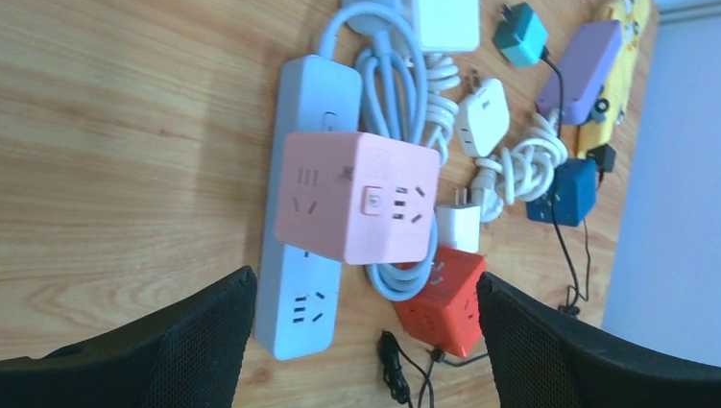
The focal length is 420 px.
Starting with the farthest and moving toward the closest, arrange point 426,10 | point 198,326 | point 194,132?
point 426,10, point 194,132, point 198,326

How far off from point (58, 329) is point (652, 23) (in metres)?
0.99

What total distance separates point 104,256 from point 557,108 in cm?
44.8

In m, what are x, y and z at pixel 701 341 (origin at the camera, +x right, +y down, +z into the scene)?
(0.610, 0.246, 0.720)

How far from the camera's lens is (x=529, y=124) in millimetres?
471

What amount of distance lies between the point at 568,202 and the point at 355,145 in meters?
0.36

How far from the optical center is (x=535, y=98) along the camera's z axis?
474 mm

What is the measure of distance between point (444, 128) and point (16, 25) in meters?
0.25

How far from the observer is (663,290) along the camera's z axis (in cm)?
76.9

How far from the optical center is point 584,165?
0.46 metres

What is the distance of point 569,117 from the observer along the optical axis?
0.46 meters

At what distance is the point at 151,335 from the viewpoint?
0.262 feet

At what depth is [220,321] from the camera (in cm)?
11.0

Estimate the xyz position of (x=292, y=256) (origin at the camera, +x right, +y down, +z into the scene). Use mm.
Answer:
(-38, 30, 232)

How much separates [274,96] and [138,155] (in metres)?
0.08

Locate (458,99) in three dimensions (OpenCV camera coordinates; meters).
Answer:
(0.087, -0.093, 0.370)

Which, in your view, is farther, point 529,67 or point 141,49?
point 529,67

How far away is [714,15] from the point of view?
775 millimetres

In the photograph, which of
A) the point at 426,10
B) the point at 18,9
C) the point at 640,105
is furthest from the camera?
the point at 640,105

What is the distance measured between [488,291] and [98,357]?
0.331 ft

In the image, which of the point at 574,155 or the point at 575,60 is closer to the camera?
the point at 575,60

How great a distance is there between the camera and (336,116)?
0.24 meters

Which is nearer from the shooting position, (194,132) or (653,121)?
(194,132)
